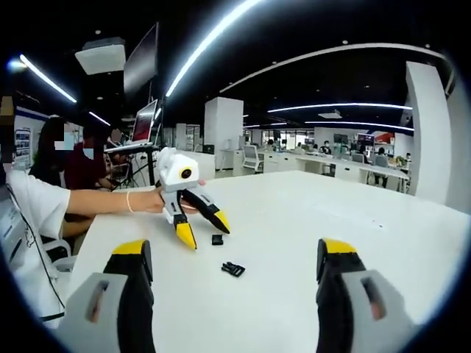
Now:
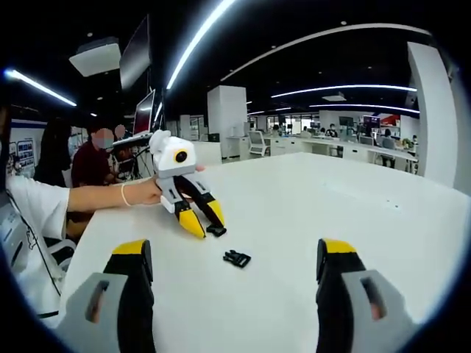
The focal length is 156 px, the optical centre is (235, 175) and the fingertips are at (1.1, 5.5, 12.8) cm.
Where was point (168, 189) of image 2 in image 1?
[170, 202]
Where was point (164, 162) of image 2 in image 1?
[171, 177]
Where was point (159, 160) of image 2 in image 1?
[166, 176]
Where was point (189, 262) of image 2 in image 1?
[189, 270]
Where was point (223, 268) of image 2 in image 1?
[220, 277]
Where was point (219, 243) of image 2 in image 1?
[216, 256]
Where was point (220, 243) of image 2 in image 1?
[216, 256]
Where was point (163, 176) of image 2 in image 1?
[168, 190]
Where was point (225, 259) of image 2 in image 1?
[223, 269]
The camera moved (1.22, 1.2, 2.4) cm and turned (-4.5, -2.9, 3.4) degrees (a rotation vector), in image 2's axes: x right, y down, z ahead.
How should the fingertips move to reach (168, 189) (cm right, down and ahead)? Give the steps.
Same point in image 1: (170, 202)
Lens distortion: small
Corrected for the turn = (170, 202) rotated by (4.5, 2.9, -3.4) degrees = (181, 193)
Disparity in x = 181 - 168 = 13 px
Pixels from centre = 181 - 235 = -54 px
Depth = (focal length * move right - pixels from centre * move ahead) / disparity = (156 * 1.22 - (-54) * 2.4) / 13 = (190.32 - (-129.6)) / 13 = 319.92 / 13 = 24.6 cm
Right of the camera ≈ -11.4 cm
Down from the camera ≈ 2.4 cm
Offset = (right, down, depth) - fingertips = (-11.4, 2.4, 24.6) - (1.1, 5.5, 12.8) = (-12.5, -3.1, 11.8) cm
Between the fingers? no
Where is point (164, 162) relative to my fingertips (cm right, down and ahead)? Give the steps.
Same point in image 1: (171, 177)
Lens distortion: too large to triangulate
Depth ≈ 25.0 cm
Right of the camera ≈ -12.3 cm
Down from the camera ≈ -2.3 cm
Offset = (right, down, depth) - fingertips = (-12.3, -2.3, 25.0) - (1.1, 5.5, 12.8) = (-13.4, -7.8, 12.2) cm
Between the fingers? no
